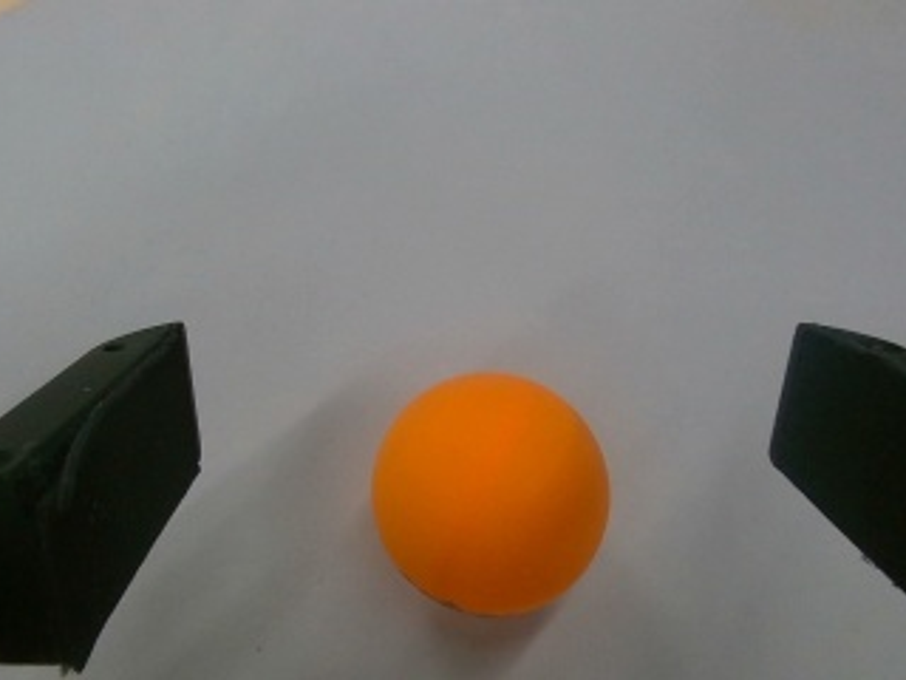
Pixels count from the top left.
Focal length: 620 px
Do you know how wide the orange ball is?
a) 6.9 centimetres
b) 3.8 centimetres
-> b) 3.8 centimetres
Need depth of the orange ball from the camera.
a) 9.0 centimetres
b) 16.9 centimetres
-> a) 9.0 centimetres
